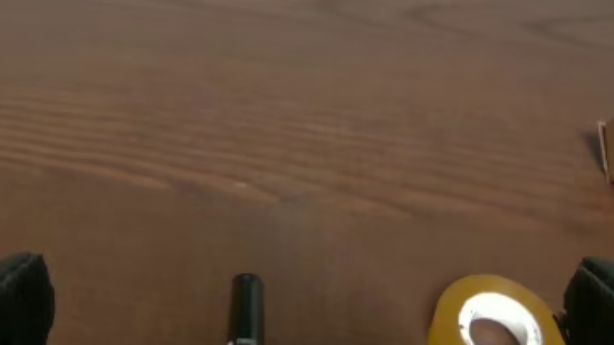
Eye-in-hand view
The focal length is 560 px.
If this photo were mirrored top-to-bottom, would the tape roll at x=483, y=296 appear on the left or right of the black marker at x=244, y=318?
Right
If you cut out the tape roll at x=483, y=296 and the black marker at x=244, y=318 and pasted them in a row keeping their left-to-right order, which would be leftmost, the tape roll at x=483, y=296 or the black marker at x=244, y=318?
The black marker
